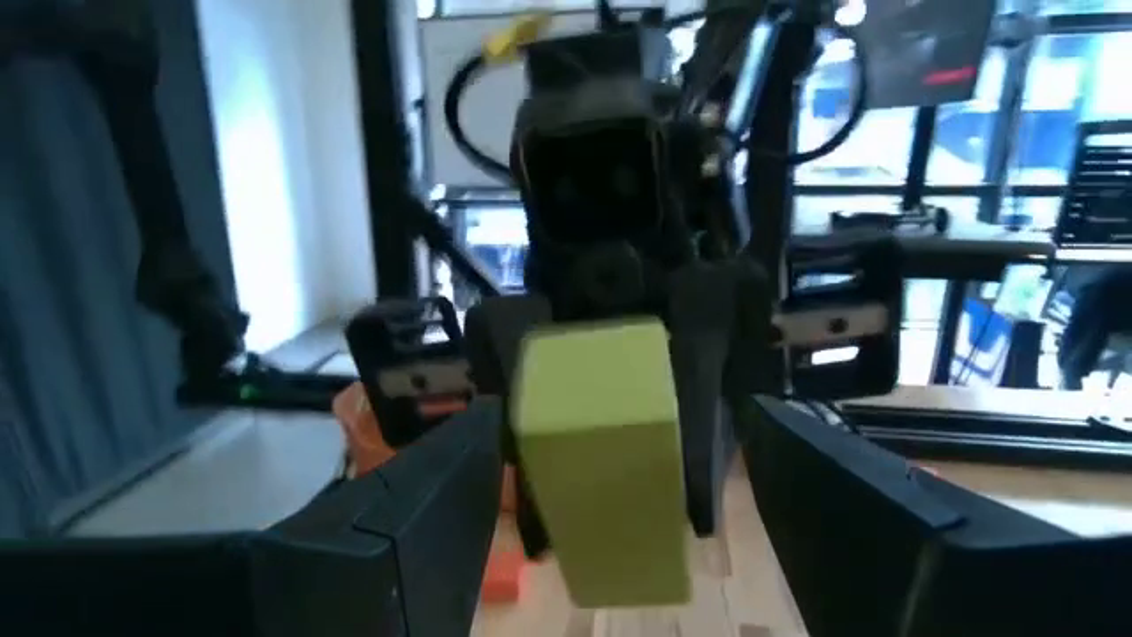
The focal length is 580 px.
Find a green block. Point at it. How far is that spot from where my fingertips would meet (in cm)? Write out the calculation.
Where the fingertips would meet: at (634, 418), depth: about 10.9 cm
Green block: at (600, 450), depth: about 10.4 cm
Ahead = object depth - fingertip depth = 10.4 - 10.9 = -0.5 cm
Right of the fingertips: about -0.7 cm
Down from the fingertips: about 0.5 cm
Straight-line distance = sqrt(ahead^2 + right^2 + down^2) = sqrt((-0.5)^2 + (-0.7)^2 + 0.5^2) = 1.0 cm
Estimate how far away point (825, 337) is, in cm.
19.7
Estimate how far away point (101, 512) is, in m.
1.804
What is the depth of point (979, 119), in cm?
311.5
